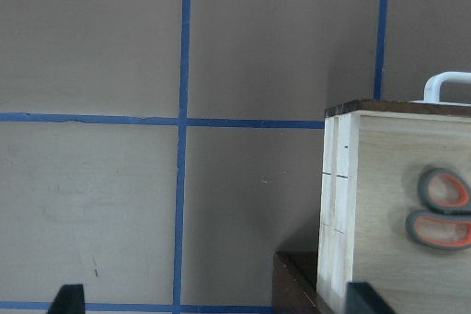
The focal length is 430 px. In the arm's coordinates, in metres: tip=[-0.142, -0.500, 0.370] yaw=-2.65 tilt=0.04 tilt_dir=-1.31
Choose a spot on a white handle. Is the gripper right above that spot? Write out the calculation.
White handle: at (435, 82)
Spot straight below the gripper: (186, 166)
Gap right in the picture ≈ 0.224 m
Gap up in the picture ≈ 0.094 m
Picture right, in the arm's axes = (cos(yaw), sin(yaw)) = (cos(-2.65), sin(-2.65)) = (-0.882, -0.472)
Picture up, in the arm's axes = (-sin(yaw), cos(yaw)) = (0.472, -0.882)
Move = gap right * picture right + gap up * picture up = 0.224 * (-0.882, -0.472) + 0.094 * (0.472, -0.882) = (-0.153, -0.189) m
Goal = tip + move = (-0.142, -0.500) + (-0.153, -0.189) = (-0.295, -0.689) m
Distance to move = sqrt((-0.153)^2 + (-0.189)^2) = 0.243 m
Lined up (within 0.02 m)? 0.243 >= 0.02, so no
